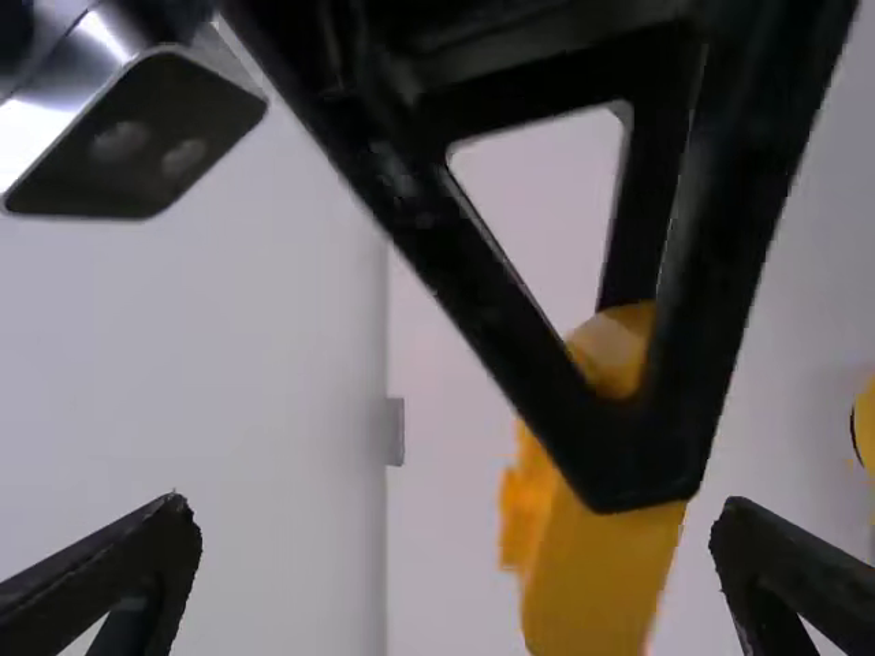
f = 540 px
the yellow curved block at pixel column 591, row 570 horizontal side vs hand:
right
